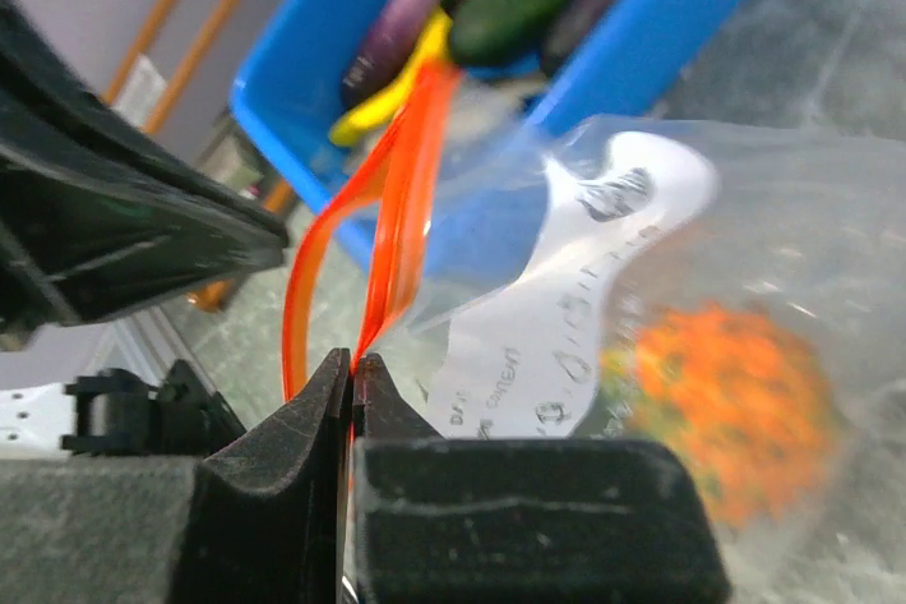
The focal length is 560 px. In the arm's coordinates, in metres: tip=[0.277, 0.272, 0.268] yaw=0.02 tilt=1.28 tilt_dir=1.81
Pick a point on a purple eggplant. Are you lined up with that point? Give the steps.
Purple eggplant: pixel (388, 45)
Where the gripper would land, going straight down: (624, 435)
Error right in the image ≈ -0.134 m
Error up in the image ≈ 0.340 m
Image right, in the arm's axes = (cos(yaw), sin(yaw)) = (cos(0.02), sin(0.02)) = (1.000, 0.020)
Image up, in the arm's axes = (-sin(yaw), cos(yaw)) = (-0.020, 1.000)
Move = error right × image right + error up × image up = -0.134 × (1.000, 0.020) + 0.340 × (-0.020, 1.000) = (-0.141, 0.337) m
Goal = tip + move = (0.277, 0.272) + (-0.141, 0.337) = (0.136, 0.609) m
Distance to move = √((-0.141)² + 0.337²) = 0.365 m
Lined up (within 0.02 m)? 0.365 ≥ 0.02, so no
